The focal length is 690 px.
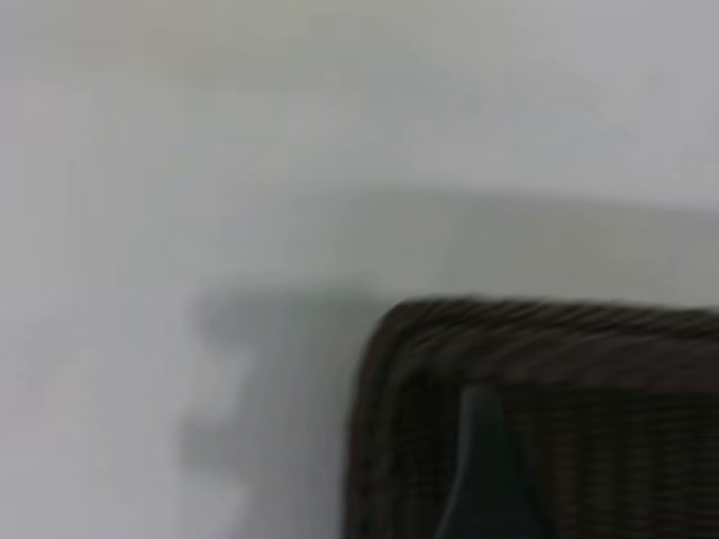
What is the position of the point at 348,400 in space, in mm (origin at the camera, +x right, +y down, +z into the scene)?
(-10, 66, 372)

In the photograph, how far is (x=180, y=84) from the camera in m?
0.380

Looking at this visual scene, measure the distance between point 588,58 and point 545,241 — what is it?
0.370 ft

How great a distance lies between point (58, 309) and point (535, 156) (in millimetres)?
274

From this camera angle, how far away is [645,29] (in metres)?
0.414

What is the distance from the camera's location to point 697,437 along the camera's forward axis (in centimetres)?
37.4

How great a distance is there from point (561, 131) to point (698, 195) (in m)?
0.089

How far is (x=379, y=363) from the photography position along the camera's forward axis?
0.285 meters

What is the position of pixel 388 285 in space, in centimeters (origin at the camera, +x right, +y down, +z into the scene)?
(1.2, 0.4, 38.1)

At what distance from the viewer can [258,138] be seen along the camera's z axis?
38.2cm

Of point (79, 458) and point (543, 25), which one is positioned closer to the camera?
point (79, 458)

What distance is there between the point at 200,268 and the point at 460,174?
0.154 m

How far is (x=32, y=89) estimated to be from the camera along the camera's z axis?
37.1 centimetres

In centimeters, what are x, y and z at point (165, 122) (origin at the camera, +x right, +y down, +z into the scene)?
(-11.0, -8.5, 37.7)

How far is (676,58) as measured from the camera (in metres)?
0.414

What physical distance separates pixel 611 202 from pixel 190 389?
0.258 meters

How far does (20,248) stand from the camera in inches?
14.27

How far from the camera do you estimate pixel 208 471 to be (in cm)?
36.0

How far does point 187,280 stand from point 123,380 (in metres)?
0.061
